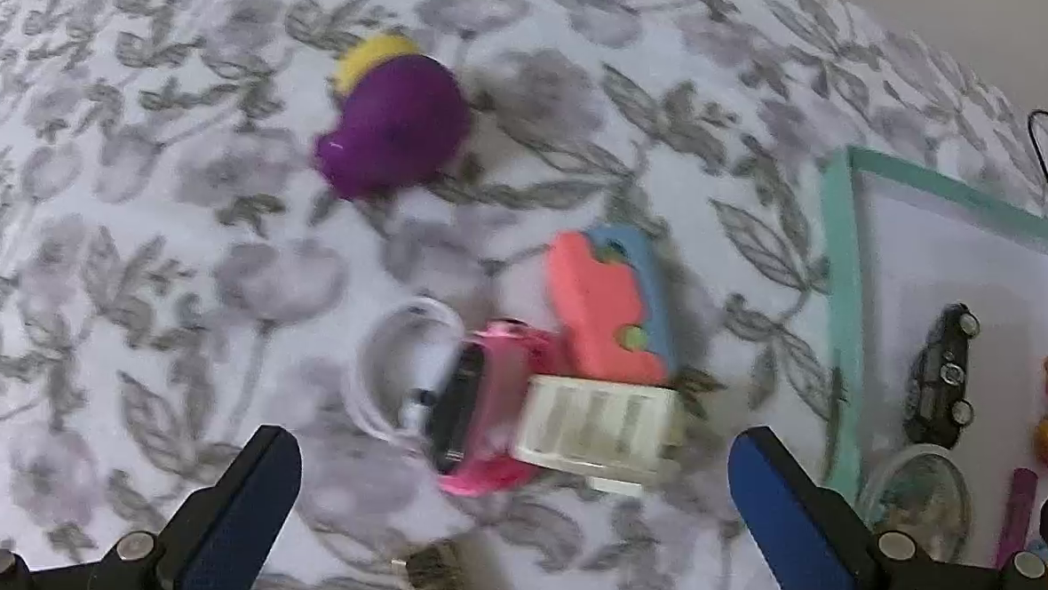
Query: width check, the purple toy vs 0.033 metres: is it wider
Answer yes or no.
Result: Yes.
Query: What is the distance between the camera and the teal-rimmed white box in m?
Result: Approximately 0.237 metres.
